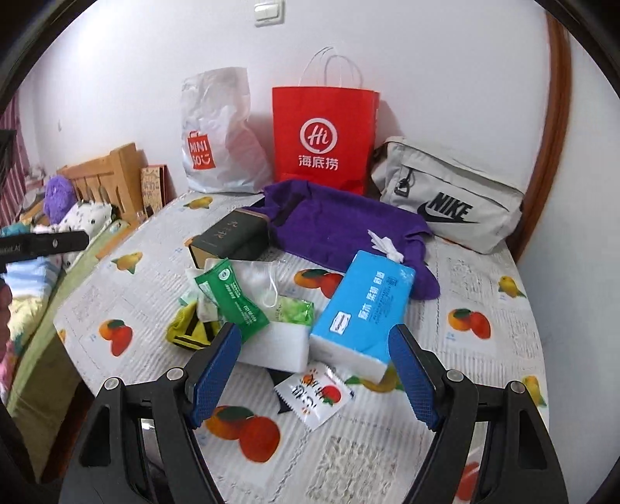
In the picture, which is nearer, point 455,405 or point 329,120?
point 455,405

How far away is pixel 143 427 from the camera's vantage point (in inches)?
6.80

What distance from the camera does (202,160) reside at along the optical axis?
0.495m

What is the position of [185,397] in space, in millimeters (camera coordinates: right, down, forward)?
(-44, 45, 63)

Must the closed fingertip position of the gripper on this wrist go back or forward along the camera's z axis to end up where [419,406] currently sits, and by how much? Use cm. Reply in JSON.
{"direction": "back", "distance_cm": 5.8}

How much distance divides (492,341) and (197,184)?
29.67 inches

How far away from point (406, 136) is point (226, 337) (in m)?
0.620

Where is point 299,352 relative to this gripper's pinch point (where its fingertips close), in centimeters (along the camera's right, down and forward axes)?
(-1.7, 5.1, 9.5)

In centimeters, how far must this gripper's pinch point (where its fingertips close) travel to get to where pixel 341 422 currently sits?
15.7

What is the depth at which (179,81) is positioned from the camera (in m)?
0.541

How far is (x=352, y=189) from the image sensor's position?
53.9cm

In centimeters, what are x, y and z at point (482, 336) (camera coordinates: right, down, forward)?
(25.5, 11.1, 28.6)

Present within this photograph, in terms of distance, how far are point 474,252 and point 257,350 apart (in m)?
0.481

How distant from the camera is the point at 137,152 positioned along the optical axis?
0.734m

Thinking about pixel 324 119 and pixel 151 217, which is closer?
pixel 324 119

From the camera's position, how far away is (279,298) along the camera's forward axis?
0.955ft

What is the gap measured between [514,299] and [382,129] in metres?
0.504

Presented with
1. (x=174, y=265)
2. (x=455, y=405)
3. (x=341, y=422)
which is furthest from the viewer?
(x=174, y=265)

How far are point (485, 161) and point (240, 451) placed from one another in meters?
0.772

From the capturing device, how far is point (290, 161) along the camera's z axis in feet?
1.776

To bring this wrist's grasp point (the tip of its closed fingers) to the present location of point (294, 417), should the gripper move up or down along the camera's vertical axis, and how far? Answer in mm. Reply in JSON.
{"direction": "down", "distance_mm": 126}

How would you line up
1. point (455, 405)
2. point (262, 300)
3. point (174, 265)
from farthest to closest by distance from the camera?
point (174, 265), point (262, 300), point (455, 405)

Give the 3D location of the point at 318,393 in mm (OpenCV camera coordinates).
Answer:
(4, 140, 232)

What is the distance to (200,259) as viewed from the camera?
341mm

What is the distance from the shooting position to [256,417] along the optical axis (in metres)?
0.210

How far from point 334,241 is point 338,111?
0.283 metres

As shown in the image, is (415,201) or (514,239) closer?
(415,201)
